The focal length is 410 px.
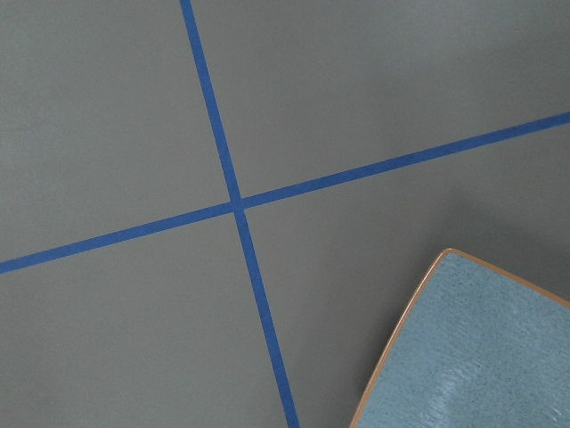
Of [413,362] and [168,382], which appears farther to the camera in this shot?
[168,382]

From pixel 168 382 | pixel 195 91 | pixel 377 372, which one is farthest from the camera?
pixel 195 91

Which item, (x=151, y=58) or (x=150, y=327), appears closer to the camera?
(x=150, y=327)

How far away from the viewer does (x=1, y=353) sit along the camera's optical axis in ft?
1.21

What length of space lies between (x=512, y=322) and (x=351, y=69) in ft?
0.85

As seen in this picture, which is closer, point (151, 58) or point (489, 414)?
point (489, 414)

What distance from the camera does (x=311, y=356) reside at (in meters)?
0.37

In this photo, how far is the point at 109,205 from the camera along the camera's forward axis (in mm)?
381

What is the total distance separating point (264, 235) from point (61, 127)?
0.22 metres

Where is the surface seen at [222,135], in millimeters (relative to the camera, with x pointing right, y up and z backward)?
(-59, 75, -387)

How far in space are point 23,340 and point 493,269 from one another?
40.4 centimetres

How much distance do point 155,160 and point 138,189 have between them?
1.24 inches

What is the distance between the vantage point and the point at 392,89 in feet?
1.28

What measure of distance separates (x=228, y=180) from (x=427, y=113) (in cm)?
19.7

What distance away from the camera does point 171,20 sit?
1.306 ft

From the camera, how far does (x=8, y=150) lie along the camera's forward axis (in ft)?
1.27

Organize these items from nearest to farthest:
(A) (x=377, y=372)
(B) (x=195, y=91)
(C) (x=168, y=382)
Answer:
(A) (x=377, y=372) → (C) (x=168, y=382) → (B) (x=195, y=91)

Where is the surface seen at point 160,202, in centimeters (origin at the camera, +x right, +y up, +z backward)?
(-11.5, 1.2, -38.1)

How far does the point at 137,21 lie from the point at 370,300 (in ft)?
1.13

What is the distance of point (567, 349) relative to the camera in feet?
1.05

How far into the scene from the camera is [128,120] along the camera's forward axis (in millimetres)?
389

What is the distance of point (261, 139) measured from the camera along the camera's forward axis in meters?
0.39

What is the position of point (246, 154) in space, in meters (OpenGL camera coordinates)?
(-0.036, 0.057, -0.385)
